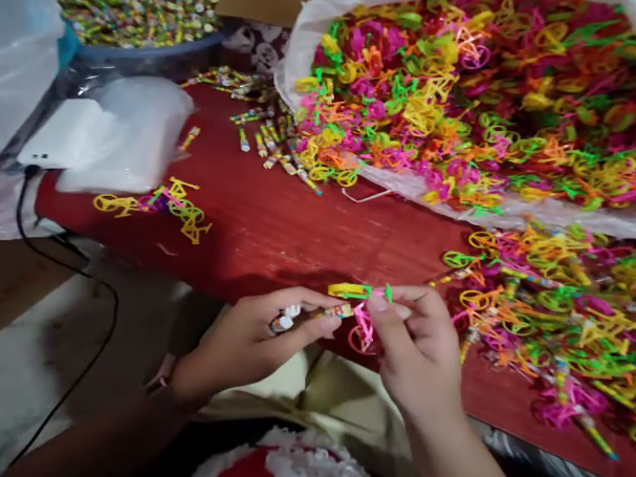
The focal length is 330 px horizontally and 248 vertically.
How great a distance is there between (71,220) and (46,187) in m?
0.072

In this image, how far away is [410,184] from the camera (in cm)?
49.4

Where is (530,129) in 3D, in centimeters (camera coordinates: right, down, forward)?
(32.9, -22.6, 54.7)

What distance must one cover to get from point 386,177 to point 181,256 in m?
0.323

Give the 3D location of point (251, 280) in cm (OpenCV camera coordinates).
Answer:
(-8.2, 6.7, 40.0)

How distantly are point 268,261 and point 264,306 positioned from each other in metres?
0.148

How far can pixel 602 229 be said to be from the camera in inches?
18.49

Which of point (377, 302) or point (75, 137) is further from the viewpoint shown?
point (75, 137)

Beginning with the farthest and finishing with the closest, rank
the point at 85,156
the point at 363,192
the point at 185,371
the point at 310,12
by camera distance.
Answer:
the point at 363,192 → the point at 85,156 → the point at 310,12 → the point at 185,371

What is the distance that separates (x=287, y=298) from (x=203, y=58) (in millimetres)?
560

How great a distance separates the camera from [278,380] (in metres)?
0.450

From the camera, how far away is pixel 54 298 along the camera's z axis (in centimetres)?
82.4

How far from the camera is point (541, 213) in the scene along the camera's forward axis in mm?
497

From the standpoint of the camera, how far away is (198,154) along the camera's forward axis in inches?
18.39

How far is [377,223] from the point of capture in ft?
1.555

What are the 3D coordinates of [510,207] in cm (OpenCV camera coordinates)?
(27.2, -6.0, 50.5)

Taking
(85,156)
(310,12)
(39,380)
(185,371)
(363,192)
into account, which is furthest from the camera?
(39,380)

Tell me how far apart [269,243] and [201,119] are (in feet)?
1.008

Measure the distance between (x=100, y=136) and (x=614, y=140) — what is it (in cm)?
69.2

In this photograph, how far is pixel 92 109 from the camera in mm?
429

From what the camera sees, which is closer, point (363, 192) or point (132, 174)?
point (132, 174)

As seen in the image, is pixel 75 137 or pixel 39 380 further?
pixel 39 380

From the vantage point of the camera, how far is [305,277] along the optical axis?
0.413 meters
